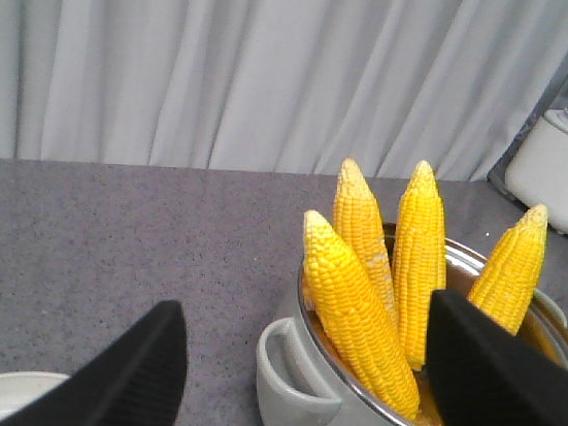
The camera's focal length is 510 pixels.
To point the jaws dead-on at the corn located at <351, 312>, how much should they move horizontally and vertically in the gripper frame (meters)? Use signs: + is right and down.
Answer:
+0.033, +0.125
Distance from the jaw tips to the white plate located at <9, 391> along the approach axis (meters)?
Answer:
0.191
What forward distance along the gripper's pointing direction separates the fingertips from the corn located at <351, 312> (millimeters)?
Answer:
191
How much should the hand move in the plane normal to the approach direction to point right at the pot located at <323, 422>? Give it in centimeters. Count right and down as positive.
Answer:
+1.3, +18.8
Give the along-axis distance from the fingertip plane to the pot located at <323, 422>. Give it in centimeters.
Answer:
15.9
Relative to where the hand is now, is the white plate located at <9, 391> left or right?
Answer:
left
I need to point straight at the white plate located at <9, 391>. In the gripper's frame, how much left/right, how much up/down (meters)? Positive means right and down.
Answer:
-0.207, +0.187
